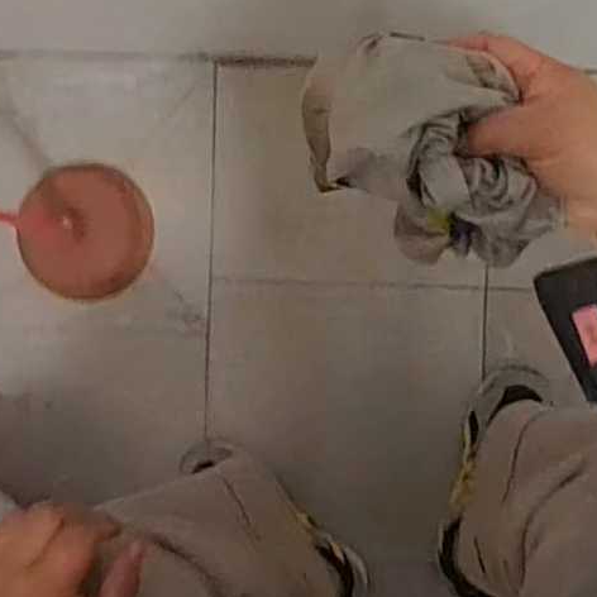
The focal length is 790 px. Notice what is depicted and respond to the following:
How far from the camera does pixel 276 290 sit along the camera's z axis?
871mm

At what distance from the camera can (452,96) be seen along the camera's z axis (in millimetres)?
367

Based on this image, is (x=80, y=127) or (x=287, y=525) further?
(x=80, y=127)

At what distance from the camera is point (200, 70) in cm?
83.9

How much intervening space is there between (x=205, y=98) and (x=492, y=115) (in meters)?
0.521

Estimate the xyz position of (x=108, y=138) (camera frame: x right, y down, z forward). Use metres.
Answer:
(-0.206, -0.174, 0.864)

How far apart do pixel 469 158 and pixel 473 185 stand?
0.043 ft

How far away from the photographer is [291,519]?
749 mm

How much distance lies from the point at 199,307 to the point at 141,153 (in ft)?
0.591

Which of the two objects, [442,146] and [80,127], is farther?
[80,127]

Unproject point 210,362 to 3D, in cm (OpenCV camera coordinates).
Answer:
(-9.5, 6.9, 86.3)

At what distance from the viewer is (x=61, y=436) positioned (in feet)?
2.883

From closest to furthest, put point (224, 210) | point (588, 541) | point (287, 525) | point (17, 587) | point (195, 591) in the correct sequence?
point (17, 587) < point (588, 541) < point (195, 591) < point (287, 525) < point (224, 210)

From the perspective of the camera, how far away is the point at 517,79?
38.3cm

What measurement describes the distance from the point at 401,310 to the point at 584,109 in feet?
1.748

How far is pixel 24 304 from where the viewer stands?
0.870 metres

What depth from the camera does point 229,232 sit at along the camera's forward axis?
858 mm

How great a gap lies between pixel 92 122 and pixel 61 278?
174 millimetres

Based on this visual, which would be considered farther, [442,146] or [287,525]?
[287,525]

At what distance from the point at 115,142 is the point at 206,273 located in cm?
17.5

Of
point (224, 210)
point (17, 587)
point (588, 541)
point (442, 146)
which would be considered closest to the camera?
point (442, 146)

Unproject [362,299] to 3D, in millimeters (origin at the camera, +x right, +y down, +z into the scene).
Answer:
(72, 1, 885)

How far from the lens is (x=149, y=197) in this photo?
86.5cm
